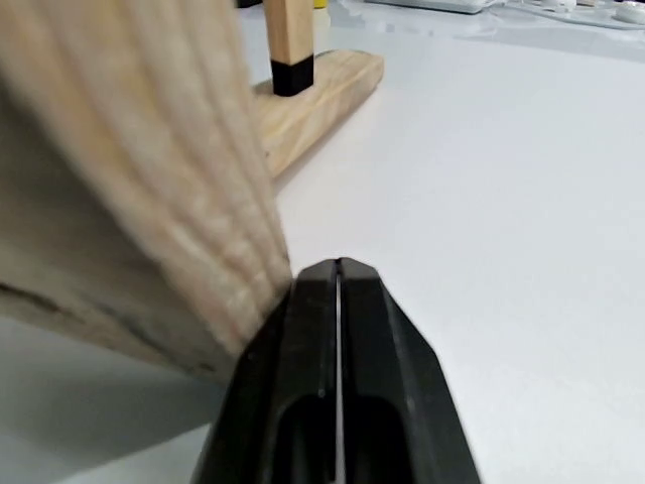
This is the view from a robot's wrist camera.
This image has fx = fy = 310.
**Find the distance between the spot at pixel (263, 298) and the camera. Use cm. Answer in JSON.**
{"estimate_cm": 7.4}

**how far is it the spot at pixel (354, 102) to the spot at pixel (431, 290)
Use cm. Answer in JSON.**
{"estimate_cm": 15.1}

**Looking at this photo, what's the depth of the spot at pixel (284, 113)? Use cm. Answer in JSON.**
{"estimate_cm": 14.6}

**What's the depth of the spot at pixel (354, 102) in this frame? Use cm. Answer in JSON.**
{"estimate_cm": 20.4}

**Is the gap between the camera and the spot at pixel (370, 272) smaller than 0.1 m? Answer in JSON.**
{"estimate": true}

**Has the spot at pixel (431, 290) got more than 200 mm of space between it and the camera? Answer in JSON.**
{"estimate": false}

